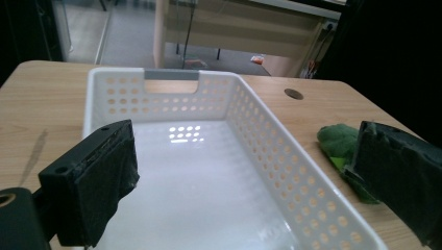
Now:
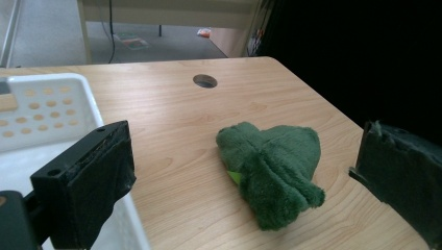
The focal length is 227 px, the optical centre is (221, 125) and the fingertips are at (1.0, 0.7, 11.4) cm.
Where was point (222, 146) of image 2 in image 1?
[325, 139]
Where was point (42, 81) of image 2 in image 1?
[216, 75]
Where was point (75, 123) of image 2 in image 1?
[221, 107]
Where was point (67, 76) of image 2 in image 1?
[229, 74]
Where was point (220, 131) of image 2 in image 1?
[322, 128]
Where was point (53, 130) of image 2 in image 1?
[207, 110]
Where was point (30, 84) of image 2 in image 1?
[209, 76]
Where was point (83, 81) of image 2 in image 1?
[240, 78]
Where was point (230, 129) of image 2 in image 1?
[332, 127]
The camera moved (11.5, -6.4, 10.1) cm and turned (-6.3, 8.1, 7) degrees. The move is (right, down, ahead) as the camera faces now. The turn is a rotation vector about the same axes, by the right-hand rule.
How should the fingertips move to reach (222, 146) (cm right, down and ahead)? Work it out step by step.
Same point in image 1: (325, 139)
Lens distortion: small
Corrected for the turn = (325, 139) rotated by (6.3, -8.1, -7) degrees = (288, 104)
Shift in x = 288 − 222 = 66 px
Pixels from centre = 288 − 221 = 67 px
Depth = (focal length × move right − pixels from centre × move ahead) ÷ shift = (227 × 11.5 − 67 × 10.1) ÷ 66 = (2610.5 − 676.7) ÷ 66 = 1933.8 ÷ 66 = 29.3 cm
Right of the camera = (x − centre x) × depth ÷ focal length = (222 − 221) × 29.3 ÷ 227 = 0.1 cm
Down from the camera = (y − centre y) × depth ÷ focal length = (146 − 125) × 29.3 ÷ 227 = 2.7 cm
Offset = (right, down, depth) − fingertips = (0.1, 2.7, 29.3) − (1.0, 0.7, 11.4) = (-0.9, 2.0, 17.9) cm
Between the fingers? no
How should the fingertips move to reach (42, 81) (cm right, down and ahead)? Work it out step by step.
Same point in image 1: (216, 75)
Lens distortion: small
Corrected for the turn = (216, 75) rotated by (6.3, -8.1, -7) degrees = (175, 50)
Shift in x = 175 − 42 = 133 px
Pixels from centre = 175 − 221 = -46 px
Depth = (focal length × move right − pixels from centre × move ahead) ÷ shift = (227 × 11.5 − (-46) × 10.1) ÷ 133 = (2610.5 − (-464.6)) ÷ 133 = 3075.1 ÷ 133 = 23.1 cm
Right of the camera ≈ -18.4 cm
Down from the camera ≈ -4.5 cm
Offset = (right, down, depth) − fingertips = (-18.4, -4.5, 23.1) − (1.0, 0.7, 11.4) = (-19.4, -5.2, 11.7) cm
Between the fingers? no
